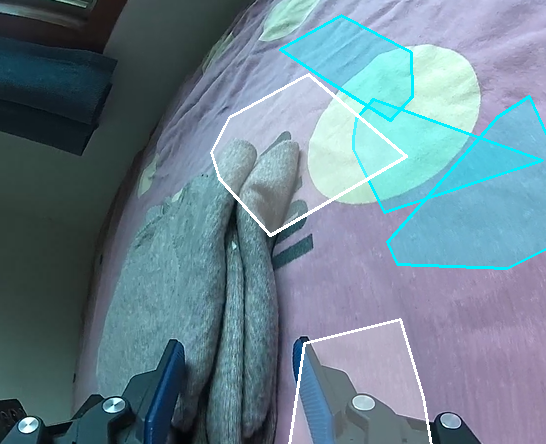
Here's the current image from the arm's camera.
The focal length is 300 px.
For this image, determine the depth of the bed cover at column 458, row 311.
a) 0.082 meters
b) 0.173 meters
a
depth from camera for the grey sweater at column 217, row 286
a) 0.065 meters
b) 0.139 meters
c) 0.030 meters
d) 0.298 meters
b
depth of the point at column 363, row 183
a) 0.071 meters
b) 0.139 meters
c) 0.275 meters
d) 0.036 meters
b
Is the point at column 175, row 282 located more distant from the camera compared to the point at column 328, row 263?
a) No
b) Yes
b
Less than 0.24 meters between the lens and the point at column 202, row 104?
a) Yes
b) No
b
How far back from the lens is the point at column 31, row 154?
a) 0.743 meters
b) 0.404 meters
a
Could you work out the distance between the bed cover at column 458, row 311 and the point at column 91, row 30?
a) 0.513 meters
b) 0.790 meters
b
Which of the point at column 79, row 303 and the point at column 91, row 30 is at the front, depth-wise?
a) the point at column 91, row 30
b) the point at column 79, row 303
a
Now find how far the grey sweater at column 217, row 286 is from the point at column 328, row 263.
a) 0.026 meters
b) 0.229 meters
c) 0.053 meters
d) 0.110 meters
c
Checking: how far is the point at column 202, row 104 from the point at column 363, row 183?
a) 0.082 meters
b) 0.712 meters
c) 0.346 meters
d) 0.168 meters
c
